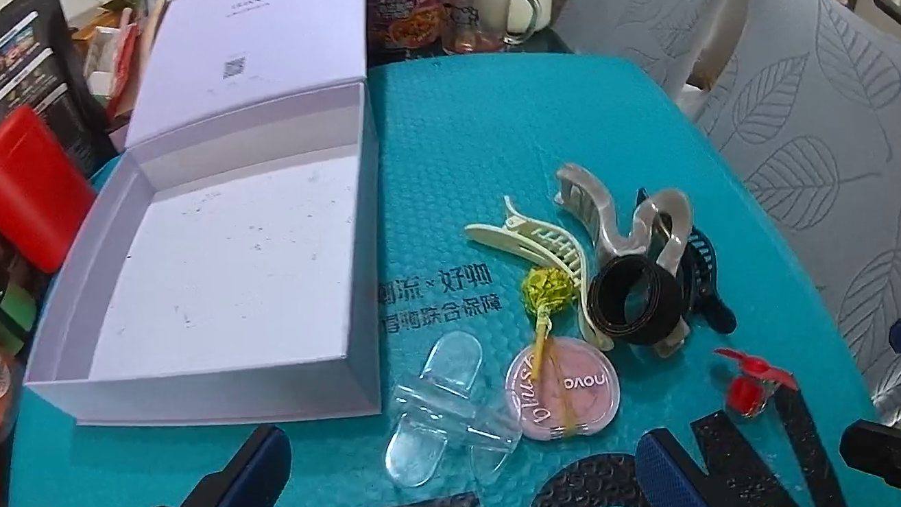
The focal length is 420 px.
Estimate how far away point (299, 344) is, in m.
0.218
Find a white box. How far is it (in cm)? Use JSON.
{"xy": [214, 289], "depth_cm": 24.0}
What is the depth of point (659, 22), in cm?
49.4
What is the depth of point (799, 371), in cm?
19.3
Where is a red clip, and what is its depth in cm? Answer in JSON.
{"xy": [752, 388], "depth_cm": 17.6}
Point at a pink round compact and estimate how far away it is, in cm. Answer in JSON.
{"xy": [577, 398], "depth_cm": 18.7}
